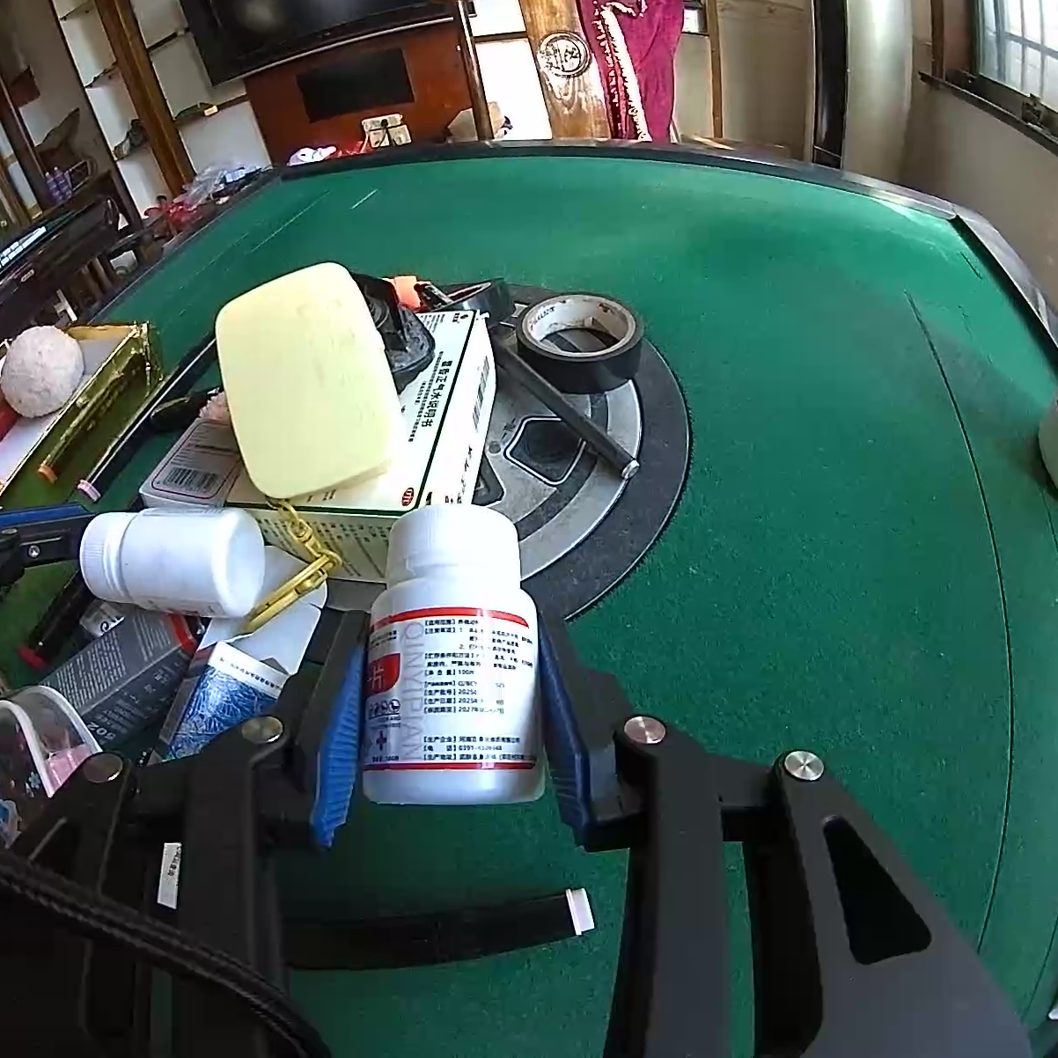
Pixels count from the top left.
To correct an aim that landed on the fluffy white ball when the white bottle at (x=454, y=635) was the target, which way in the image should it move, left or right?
Right
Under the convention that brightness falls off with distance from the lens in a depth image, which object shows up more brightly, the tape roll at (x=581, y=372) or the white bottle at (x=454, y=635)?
The white bottle
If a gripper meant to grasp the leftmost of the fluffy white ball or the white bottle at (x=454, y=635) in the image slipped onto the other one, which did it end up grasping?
The white bottle
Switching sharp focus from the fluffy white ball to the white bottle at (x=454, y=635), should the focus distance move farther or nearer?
Nearer
